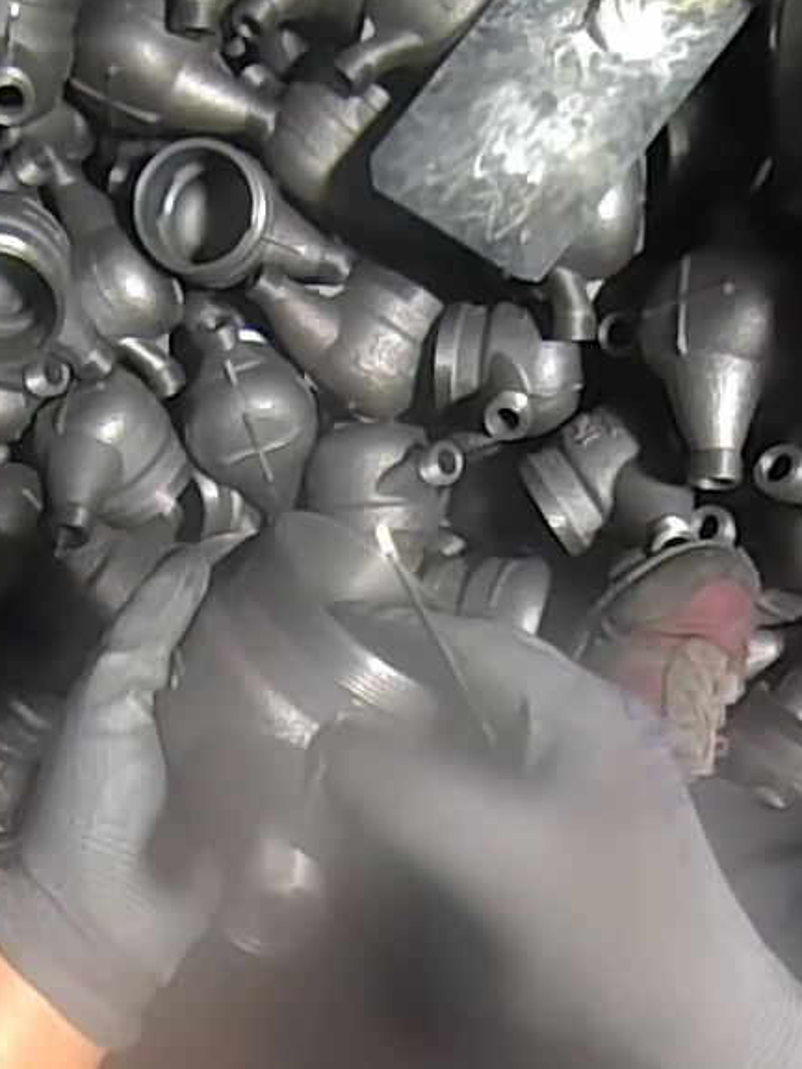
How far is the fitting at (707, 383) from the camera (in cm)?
55.9
